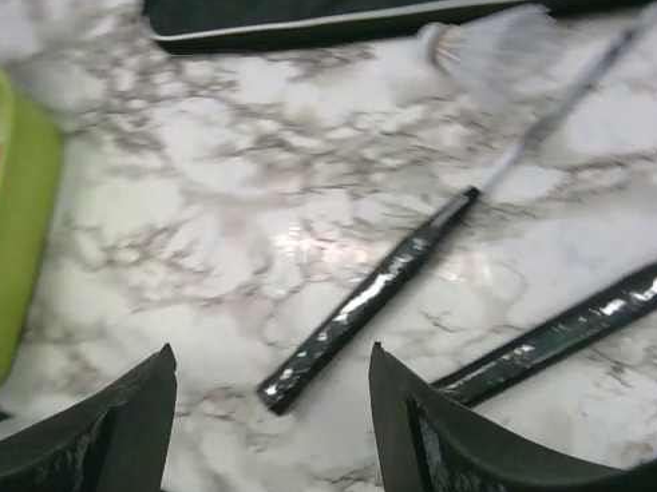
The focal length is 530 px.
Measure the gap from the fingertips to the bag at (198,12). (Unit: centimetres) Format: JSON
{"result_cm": 40.2}

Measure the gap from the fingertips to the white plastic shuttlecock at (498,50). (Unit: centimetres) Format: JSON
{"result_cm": 30.7}

